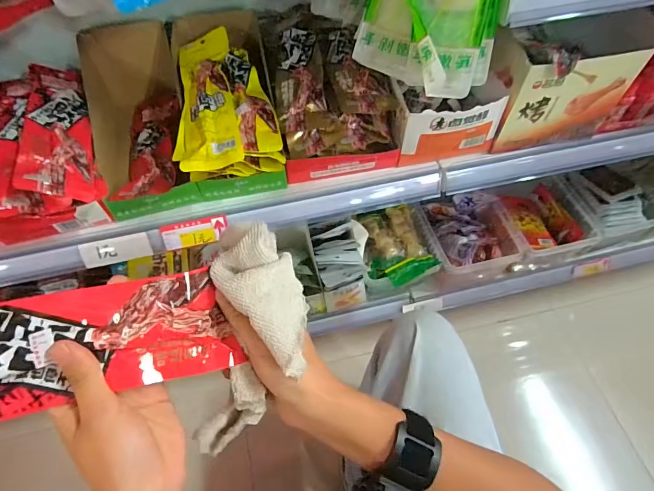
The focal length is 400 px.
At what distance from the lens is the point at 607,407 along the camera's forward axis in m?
0.926

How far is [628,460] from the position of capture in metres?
0.895

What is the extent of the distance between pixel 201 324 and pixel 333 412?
113 millimetres

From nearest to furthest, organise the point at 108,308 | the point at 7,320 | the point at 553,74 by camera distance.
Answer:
the point at 7,320 < the point at 108,308 < the point at 553,74

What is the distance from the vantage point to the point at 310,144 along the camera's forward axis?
0.528m

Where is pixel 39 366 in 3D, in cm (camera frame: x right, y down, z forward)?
(-17.1, 7.2, 22.8)

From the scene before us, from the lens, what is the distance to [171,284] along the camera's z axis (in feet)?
0.861

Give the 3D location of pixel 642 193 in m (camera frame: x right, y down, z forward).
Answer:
(0.653, -0.108, 0.849)

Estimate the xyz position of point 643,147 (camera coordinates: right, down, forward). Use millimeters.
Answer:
(527, -164, 682)

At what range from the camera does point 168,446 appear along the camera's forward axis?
250 millimetres

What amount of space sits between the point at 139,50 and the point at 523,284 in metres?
0.914

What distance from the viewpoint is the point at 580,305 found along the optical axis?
3.316 ft

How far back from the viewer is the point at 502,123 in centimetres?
56.2

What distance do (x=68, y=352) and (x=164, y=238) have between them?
0.320 metres

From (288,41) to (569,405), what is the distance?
109.7 centimetres

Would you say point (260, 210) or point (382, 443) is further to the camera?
point (260, 210)

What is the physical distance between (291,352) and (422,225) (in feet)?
2.008

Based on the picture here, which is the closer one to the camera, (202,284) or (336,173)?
(202,284)

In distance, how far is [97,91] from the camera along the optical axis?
60.1 cm

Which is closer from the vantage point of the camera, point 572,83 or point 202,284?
point 202,284

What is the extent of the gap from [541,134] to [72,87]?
0.682 meters

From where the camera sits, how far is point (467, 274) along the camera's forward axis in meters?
0.791

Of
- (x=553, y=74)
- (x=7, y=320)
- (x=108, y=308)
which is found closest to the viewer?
(x=7, y=320)
